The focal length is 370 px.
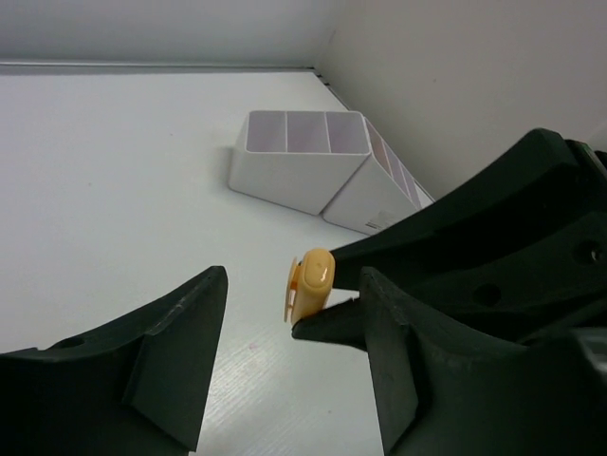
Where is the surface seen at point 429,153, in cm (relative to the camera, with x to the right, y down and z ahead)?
(27.2, -17.5, 81.6)

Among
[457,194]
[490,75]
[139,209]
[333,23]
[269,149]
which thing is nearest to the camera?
[457,194]

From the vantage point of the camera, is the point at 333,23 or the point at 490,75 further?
the point at 333,23

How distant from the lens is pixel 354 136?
0.499 m

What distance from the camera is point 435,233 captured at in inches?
5.87

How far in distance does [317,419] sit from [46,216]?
1.106ft

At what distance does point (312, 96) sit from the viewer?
2.523ft

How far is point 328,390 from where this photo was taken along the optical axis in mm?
397

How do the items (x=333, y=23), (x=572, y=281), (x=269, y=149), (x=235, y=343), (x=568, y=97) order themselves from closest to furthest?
(x=572, y=281), (x=235, y=343), (x=269, y=149), (x=568, y=97), (x=333, y=23)

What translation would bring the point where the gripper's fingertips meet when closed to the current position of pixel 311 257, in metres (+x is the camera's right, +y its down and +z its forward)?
(0.008, -0.006, 0.003)

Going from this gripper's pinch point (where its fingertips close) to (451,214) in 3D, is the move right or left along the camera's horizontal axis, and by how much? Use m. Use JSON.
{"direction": "right", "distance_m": 0.064}

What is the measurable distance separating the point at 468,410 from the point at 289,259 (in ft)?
1.398

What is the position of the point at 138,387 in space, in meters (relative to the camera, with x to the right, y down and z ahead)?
(-0.033, 0.031, 0.073)

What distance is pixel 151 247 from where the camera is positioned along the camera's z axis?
397 mm

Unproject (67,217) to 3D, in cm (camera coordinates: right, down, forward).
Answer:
(-24.2, -1.6, 37.2)

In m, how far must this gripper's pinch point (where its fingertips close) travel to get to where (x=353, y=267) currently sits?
0.032

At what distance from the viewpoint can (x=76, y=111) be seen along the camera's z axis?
0.456 metres

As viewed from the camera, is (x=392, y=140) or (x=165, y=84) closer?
(x=165, y=84)

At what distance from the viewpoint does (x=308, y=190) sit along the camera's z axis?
507mm

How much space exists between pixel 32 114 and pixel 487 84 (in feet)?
2.397

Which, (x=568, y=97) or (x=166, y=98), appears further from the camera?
(x=568, y=97)

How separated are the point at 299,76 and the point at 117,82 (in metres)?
0.391

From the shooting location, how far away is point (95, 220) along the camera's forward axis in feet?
1.258

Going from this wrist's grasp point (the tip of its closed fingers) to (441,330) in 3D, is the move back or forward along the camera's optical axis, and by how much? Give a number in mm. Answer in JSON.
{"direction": "back", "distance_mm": 67}

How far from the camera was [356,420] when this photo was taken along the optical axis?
0.392 m

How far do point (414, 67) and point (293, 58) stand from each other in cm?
27.5

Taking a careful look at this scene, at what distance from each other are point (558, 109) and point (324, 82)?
482 mm
